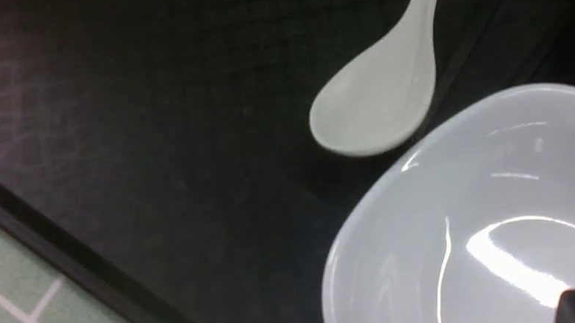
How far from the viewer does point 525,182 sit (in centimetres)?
22.4

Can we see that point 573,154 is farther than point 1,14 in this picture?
No

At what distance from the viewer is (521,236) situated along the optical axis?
22.7cm

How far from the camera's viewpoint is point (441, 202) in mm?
222

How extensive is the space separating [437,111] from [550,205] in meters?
0.055

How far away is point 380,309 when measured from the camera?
0.214 metres

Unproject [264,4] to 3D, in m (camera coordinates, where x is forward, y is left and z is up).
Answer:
(0.277, 0.009, 0.064)

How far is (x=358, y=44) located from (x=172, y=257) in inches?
4.24

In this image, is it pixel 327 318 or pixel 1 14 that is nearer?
pixel 327 318

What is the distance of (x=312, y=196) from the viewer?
0.246 meters

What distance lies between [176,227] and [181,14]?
8.9cm

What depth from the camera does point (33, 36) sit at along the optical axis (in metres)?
0.285

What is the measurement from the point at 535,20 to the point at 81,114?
0.181 metres

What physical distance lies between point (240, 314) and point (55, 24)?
0.142 metres

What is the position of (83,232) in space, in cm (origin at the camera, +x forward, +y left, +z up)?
(25.3, 7.3, -2.6)

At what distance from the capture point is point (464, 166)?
0.725 feet

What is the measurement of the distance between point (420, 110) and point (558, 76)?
5.7 centimetres

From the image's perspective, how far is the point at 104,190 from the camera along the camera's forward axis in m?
0.258

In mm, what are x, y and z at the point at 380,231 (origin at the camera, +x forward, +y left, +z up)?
(214, -30, -23)

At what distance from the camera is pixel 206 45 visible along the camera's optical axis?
274 millimetres
